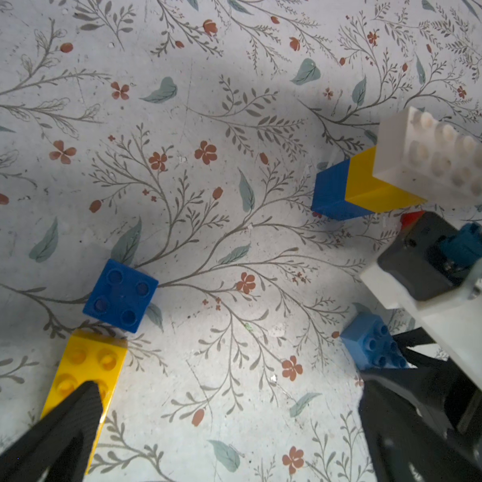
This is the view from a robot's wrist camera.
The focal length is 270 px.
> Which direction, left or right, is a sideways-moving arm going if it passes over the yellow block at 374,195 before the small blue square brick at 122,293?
left
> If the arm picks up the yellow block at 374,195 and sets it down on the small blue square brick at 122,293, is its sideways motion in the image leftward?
yes
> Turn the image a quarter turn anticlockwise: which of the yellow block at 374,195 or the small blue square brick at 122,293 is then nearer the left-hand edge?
the yellow block
